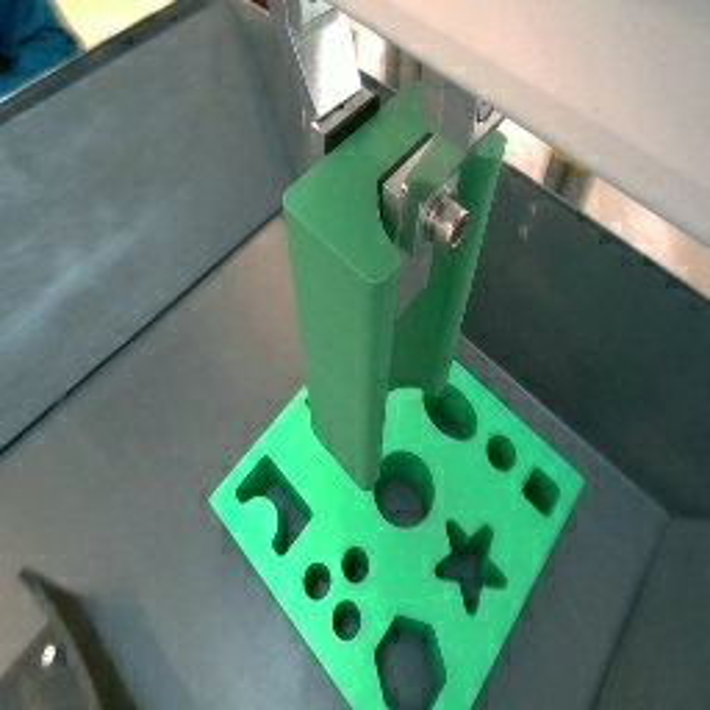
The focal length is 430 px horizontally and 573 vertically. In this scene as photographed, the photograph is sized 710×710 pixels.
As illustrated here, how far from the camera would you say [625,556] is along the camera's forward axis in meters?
0.387

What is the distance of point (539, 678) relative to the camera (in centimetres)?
34.8

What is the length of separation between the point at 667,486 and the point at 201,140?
562mm

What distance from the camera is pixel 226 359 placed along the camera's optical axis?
483 millimetres

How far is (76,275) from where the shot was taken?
0.452 metres

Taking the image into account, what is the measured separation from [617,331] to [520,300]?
0.280ft

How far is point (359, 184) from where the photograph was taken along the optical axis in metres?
0.120

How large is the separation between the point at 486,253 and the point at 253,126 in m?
0.328

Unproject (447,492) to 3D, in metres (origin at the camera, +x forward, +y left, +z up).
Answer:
(0.365, -0.085, -0.087)

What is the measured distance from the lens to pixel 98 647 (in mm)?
351

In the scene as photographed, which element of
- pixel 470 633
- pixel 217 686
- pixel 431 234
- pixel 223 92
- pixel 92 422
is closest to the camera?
pixel 431 234

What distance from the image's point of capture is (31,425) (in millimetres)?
450

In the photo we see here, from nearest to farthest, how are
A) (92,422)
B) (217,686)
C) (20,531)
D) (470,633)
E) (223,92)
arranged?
1. (470,633)
2. (217,686)
3. (20,531)
4. (92,422)
5. (223,92)

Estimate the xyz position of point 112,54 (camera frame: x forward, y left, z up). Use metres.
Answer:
(0.454, 0.249, 0.239)

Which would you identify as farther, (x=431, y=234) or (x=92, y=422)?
(x=92, y=422)

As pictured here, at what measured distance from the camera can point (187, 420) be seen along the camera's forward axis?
17.78 inches

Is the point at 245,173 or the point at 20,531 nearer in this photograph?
the point at 20,531

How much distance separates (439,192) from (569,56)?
51 mm

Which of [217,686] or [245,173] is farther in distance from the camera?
[245,173]

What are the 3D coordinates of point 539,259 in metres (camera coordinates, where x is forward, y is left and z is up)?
(0.378, -0.169, 0.063)

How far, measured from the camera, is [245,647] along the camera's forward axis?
1.186ft

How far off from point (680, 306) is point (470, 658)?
246 millimetres

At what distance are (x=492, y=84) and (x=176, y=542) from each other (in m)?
0.408
